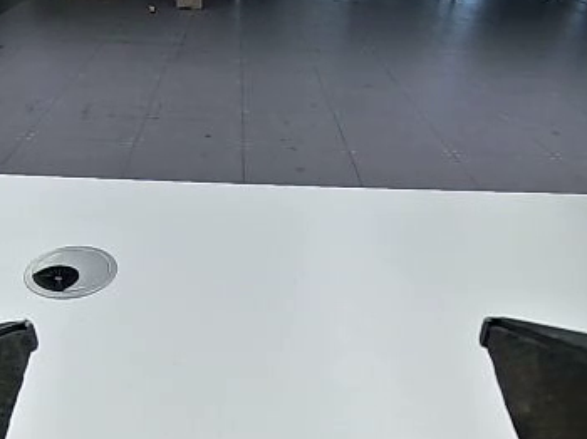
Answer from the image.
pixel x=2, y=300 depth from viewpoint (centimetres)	30
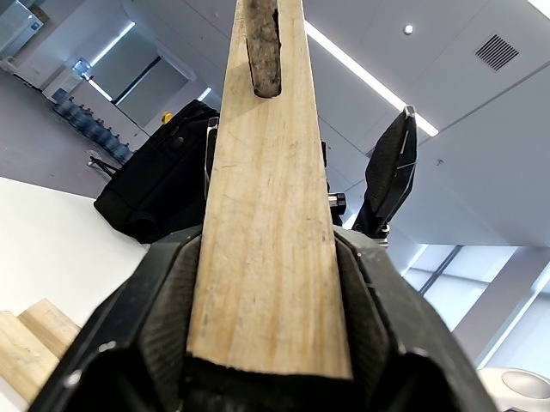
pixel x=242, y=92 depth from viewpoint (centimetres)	11
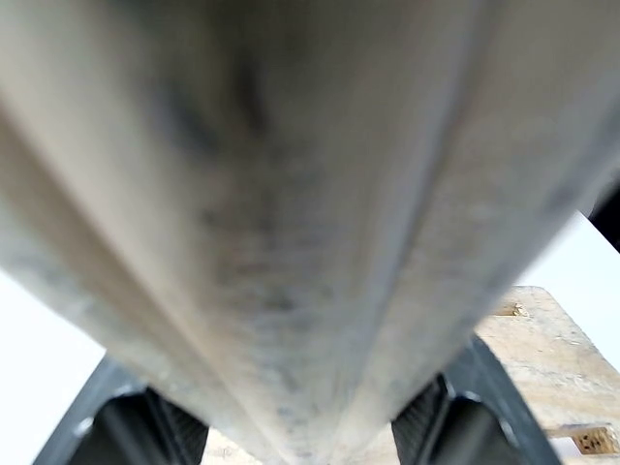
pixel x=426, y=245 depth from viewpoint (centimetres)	3
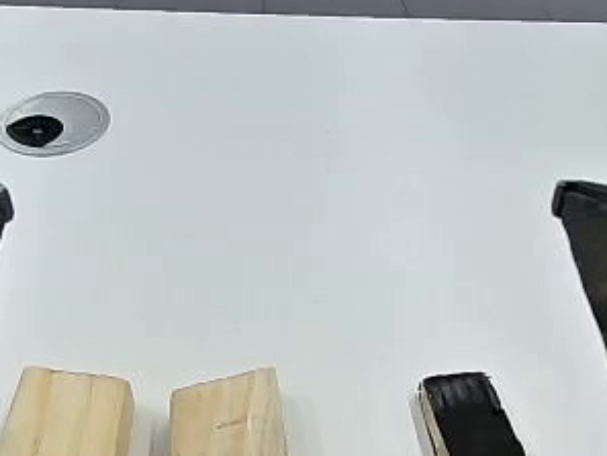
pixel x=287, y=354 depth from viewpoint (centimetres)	25
